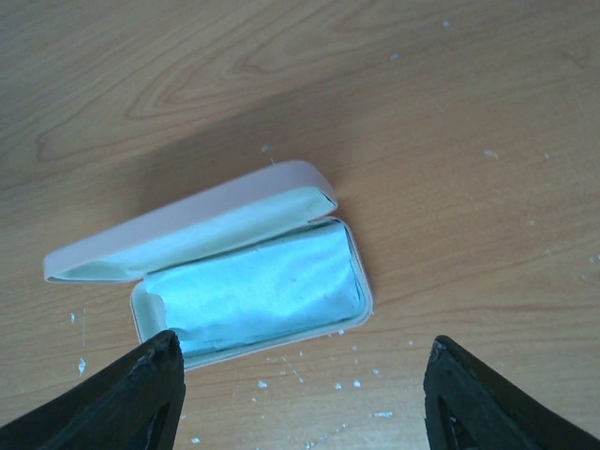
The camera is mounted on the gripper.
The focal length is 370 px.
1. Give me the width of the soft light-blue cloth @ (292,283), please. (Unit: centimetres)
approximately 6.1 cm
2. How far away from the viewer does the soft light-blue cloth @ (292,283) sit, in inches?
approximately 9.1 in
